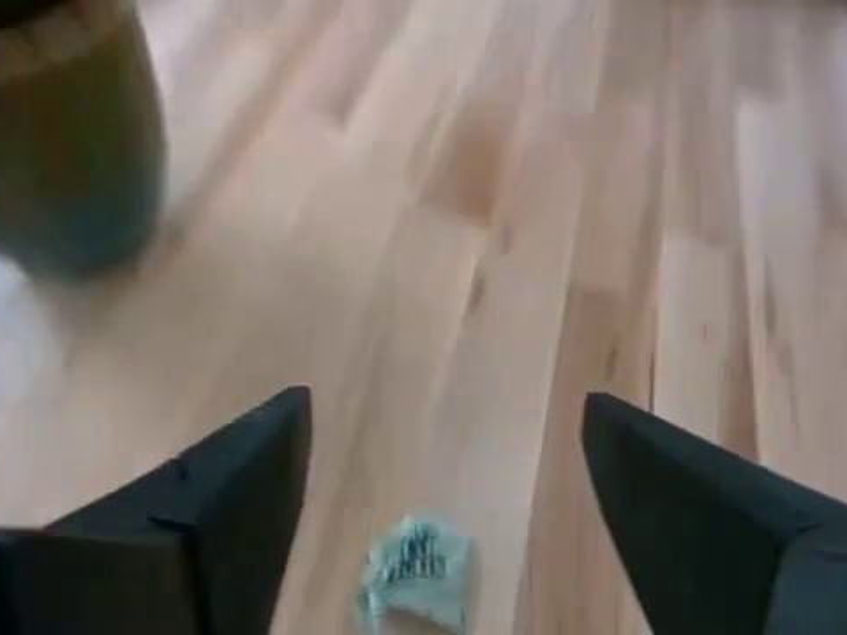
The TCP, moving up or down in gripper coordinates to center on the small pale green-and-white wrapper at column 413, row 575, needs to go 9.3 cm down.
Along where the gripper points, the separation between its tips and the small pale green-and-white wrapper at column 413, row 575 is 5.7 cm.
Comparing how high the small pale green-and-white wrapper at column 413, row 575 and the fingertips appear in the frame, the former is lower.
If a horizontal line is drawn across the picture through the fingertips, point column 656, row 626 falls below it.
